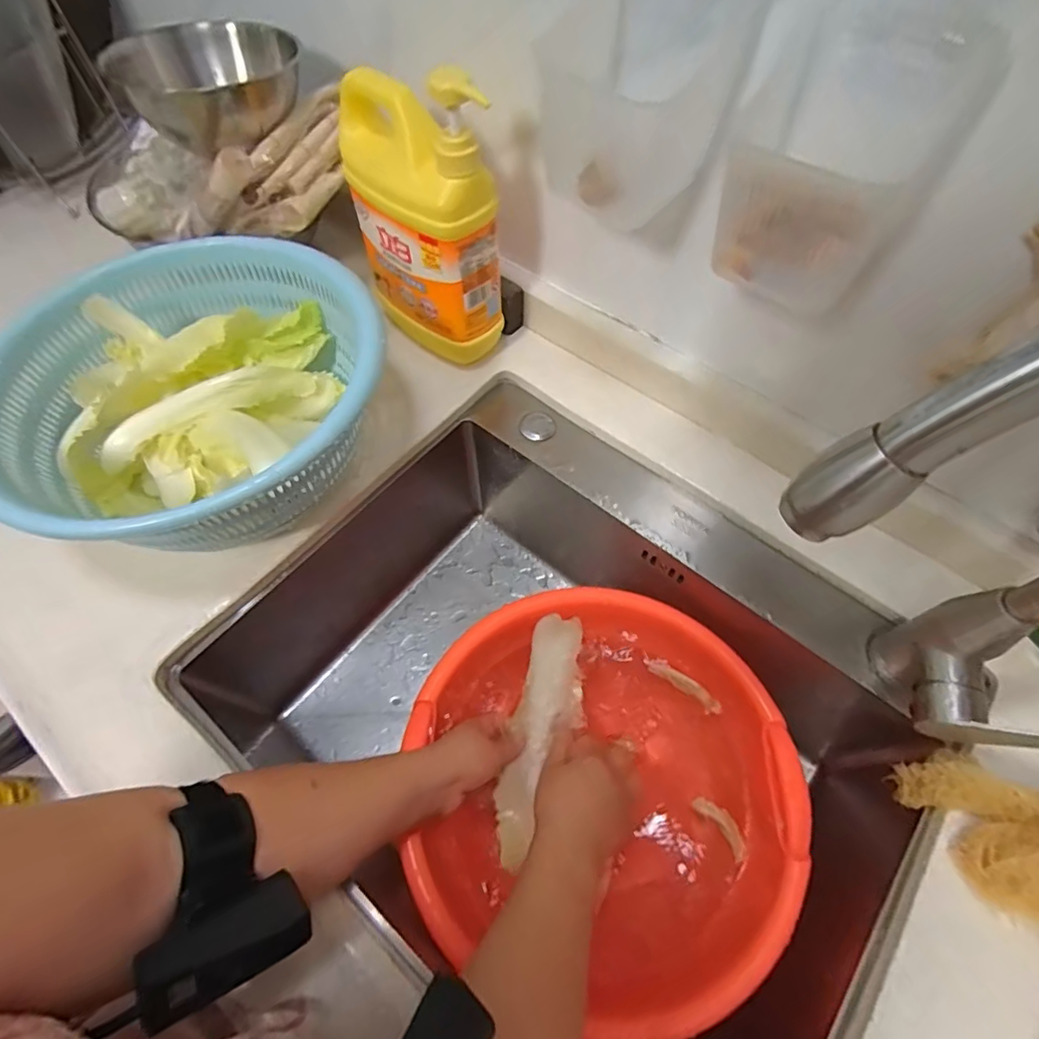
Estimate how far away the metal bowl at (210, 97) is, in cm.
50.7
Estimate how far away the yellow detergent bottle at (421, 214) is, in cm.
49.5
